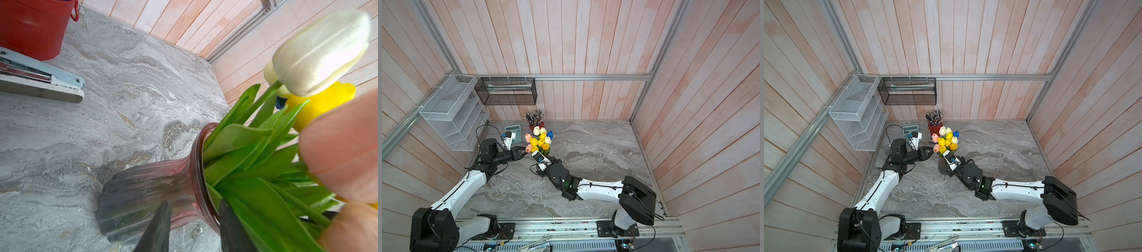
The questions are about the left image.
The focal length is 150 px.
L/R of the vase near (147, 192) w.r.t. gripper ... left
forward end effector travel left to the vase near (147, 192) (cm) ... 6
